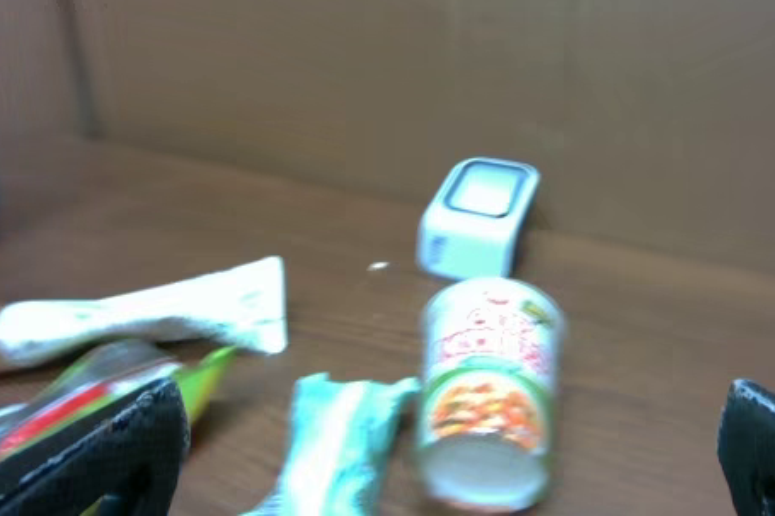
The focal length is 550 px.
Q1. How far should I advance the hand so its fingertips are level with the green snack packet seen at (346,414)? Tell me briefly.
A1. Roughly 16.7 centimeters ahead of the tips.

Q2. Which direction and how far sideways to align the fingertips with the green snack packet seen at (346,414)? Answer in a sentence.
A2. That's 6.1 centimeters to the left.

